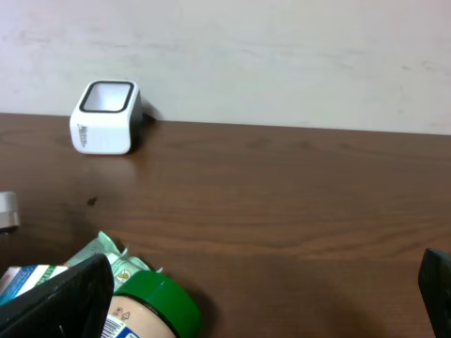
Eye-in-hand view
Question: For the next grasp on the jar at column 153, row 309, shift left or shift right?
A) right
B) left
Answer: B) left

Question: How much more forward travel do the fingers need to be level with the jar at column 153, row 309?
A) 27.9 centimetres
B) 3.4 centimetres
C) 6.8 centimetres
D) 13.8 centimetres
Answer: C) 6.8 centimetres

